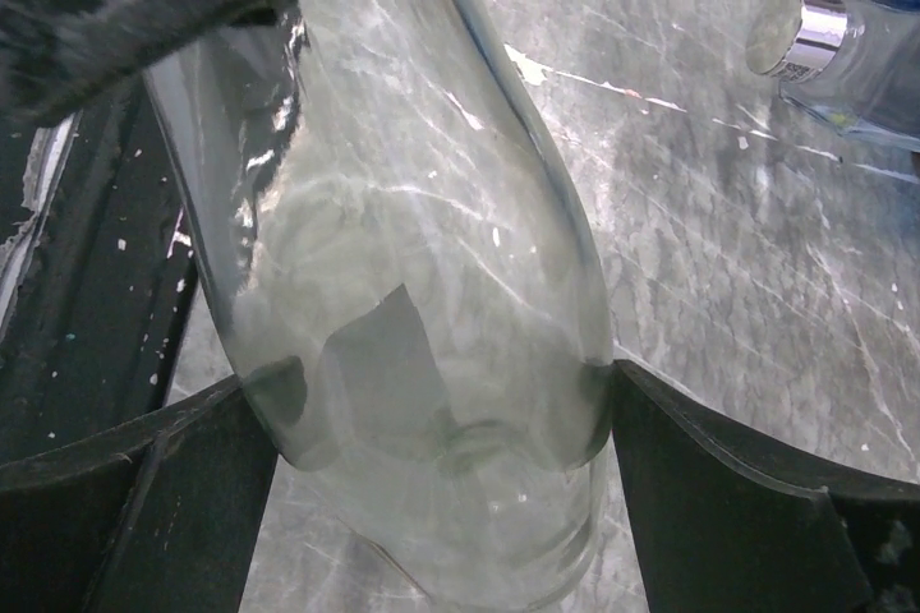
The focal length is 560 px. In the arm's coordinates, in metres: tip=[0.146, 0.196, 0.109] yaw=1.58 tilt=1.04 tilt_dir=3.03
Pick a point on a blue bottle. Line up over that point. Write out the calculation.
Blue bottle: at (884, 64)
Spot straight below the gripper: (409, 381)
Error right in the picture ≈ 0.186 m
Error up in the picture ≈ 0.129 m
Picture right, in the arm's axes = (cos(yaw), sin(yaw)) = (cos(1.58), sin(1.58)) = (-0.009, 1.000)
Picture up, in the arm's axes = (-sin(yaw), cos(yaw)) = (-1.000, -0.009)
Move = error right · picture right + error up · picture up = 0.186 · (-0.009, 1.000) + 0.129 · (-1.000, -0.009) = (-0.131, 0.185) m
Target = tip + move = (0.146, 0.196) + (-0.131, 0.185) = (0.015, 0.381) m
Distance to move = √((-0.131)² + 0.185²) = 0.227 m
Lined up already (within 0.02 m)? 0.227 ≥ 0.02, so no
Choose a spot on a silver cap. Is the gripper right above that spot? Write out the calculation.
Silver cap: at (786, 41)
Spot straight below the gripper: (409, 381)
Error right in the picture ≈ 0.145 m
Error up in the picture ≈ 0.139 m
Picture right, in the arm's axes = (cos(yaw), sin(yaw)) = (cos(1.58), sin(1.58)) = (-0.009, 1.000)
Picture up, in the arm's axes = (-sin(yaw), cos(yaw)) = (-1.000, -0.009)
Move = error right · picture right + error up · picture up = 0.145 · (-0.009, 1.000) + 0.139 · (-1.000, -0.009) = (-0.140, 0.144) m
Target = tip + move = (0.146, 0.196) + (-0.140, 0.144) = (0.006, 0.340) m
Distance to move = √((-0.140)² + 0.144²) = 0.201 m
Lined up (within 0.02 m)? 0.201 ≥ 0.02, so no
